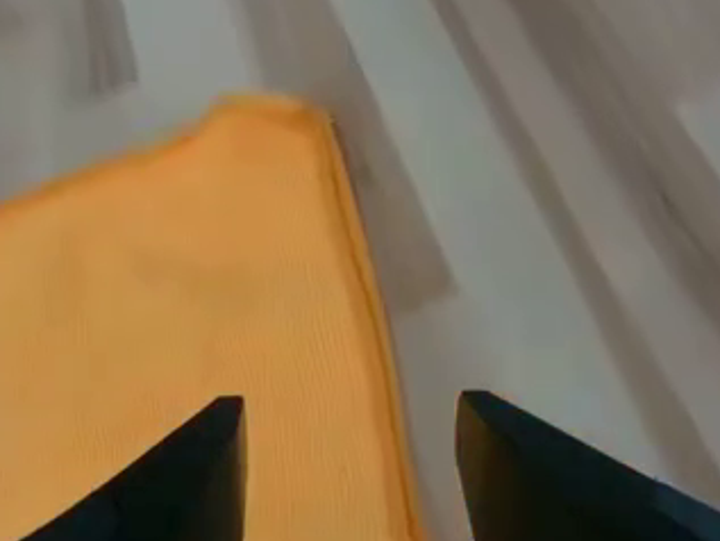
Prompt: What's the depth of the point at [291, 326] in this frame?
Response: 244 millimetres.

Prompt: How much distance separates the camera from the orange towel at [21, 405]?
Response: 254 millimetres.

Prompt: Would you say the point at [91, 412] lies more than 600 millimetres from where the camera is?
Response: No.

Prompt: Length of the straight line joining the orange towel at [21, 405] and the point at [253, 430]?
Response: 92 millimetres.

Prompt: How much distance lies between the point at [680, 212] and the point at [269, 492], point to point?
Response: 152 millimetres.

